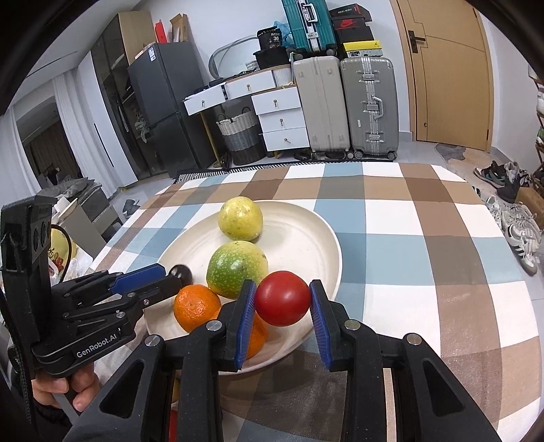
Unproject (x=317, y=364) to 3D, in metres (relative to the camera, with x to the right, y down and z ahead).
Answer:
(0.027, 0.099, 0.136)

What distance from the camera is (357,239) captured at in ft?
0.73

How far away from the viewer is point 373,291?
6.74 inches

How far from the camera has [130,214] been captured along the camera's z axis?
1.82 m

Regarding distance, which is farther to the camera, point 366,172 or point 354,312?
point 366,172

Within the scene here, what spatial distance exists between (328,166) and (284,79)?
145.6 centimetres

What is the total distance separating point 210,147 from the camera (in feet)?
7.01

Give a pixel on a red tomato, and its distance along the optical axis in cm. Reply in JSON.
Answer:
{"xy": [282, 298], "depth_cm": 10.5}

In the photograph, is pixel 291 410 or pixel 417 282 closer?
pixel 291 410

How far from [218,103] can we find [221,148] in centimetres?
68.6

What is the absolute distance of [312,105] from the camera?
137.3 cm

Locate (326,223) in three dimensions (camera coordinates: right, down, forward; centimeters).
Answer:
(4.4, -1.1, 20.7)

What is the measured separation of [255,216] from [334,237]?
0.304 feet

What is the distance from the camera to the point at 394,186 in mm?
283

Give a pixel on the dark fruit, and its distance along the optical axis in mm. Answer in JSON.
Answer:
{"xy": [181, 272], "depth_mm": 196}

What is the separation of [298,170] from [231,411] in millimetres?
382

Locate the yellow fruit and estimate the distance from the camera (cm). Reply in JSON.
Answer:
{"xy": [240, 218], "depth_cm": 22.5}

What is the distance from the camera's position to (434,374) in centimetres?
4.5

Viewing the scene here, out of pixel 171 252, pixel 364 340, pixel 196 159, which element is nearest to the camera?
pixel 364 340

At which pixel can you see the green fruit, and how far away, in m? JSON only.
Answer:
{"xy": [237, 268], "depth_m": 0.165}

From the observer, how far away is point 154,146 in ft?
7.17
